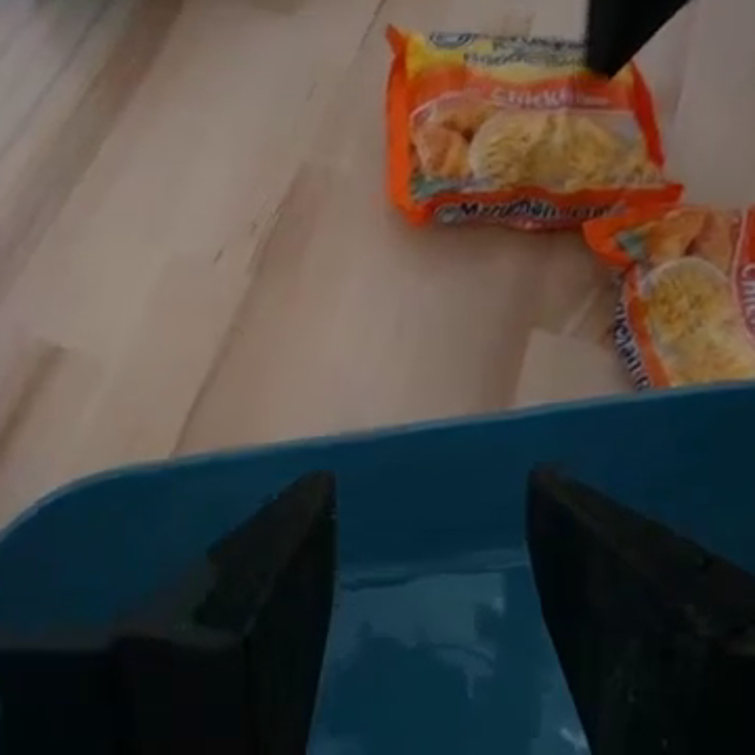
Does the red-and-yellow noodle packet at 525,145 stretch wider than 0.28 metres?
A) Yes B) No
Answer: B
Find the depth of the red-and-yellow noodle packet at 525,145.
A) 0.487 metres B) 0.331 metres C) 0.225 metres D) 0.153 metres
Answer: B
